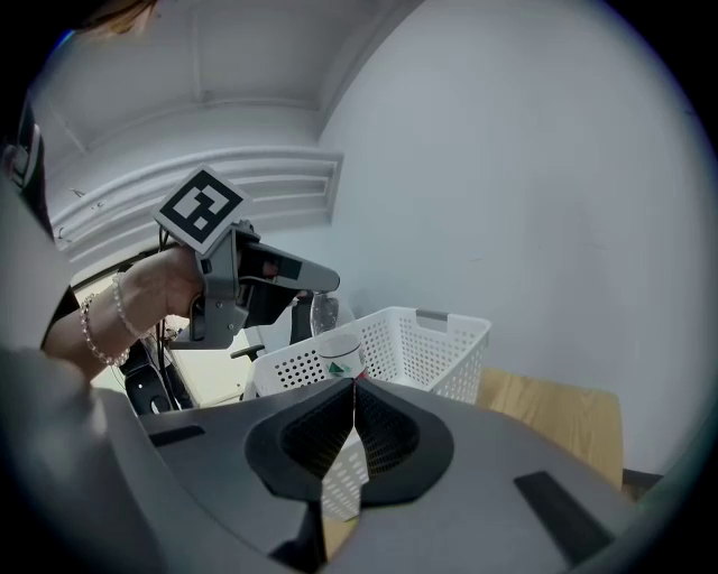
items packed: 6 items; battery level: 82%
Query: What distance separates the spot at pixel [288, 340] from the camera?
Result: 1.45 meters
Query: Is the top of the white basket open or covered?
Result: The top of the basket is open.
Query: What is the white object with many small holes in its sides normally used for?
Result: It is normally used for holding, storing or carrying things.
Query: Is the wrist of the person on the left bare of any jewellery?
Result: No, the person is wearing beaded bracelets.
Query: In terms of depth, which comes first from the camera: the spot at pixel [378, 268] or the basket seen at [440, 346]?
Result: the basket seen at [440, 346]
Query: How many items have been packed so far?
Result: 6 items
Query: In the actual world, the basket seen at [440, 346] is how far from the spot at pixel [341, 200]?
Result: 1.43 meters
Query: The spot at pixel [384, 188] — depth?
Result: 0.96 meters
